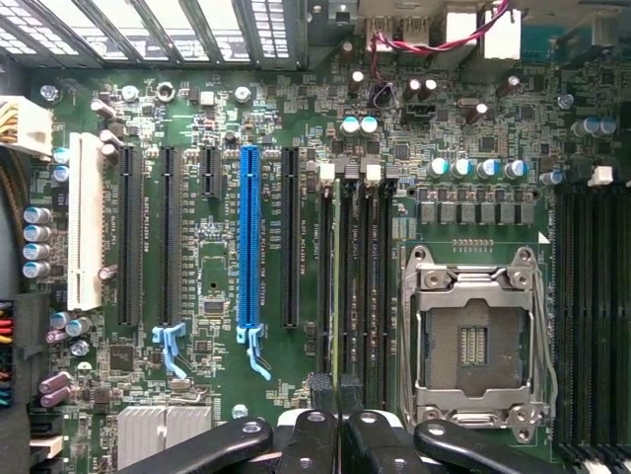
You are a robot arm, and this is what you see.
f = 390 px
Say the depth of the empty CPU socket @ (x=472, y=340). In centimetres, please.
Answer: Estimated at 20.0 centimetres.
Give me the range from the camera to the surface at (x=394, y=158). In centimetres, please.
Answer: I'd say 20.2 centimetres.
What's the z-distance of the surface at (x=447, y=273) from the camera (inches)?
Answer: Looks like 7.8 inches.
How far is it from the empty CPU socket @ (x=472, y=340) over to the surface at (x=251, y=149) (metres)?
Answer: About 0.149 metres apart.
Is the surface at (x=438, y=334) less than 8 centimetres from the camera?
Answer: No
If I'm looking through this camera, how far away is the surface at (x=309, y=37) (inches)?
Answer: Approximately 7.6 inches.
